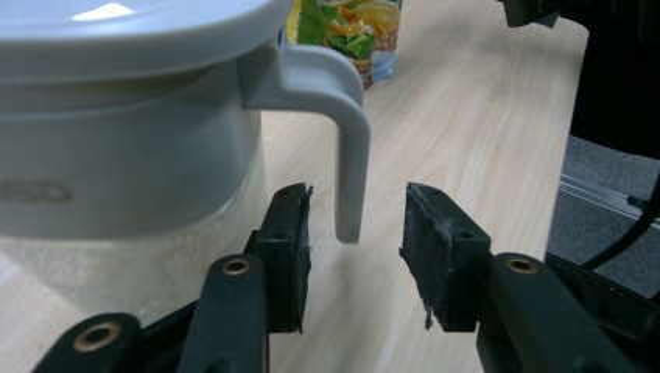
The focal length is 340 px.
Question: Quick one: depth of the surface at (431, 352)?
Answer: around 12.8 centimeters

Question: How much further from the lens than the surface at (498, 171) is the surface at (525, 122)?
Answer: around 3.6 centimeters

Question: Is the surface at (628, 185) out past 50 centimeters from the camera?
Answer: yes

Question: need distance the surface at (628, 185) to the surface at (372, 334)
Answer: around 151.4 centimeters

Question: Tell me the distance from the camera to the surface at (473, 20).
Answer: around 34.8 centimeters

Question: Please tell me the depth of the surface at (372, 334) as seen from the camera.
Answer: around 13.1 centimeters

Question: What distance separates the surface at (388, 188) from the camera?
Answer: around 18.3 centimeters

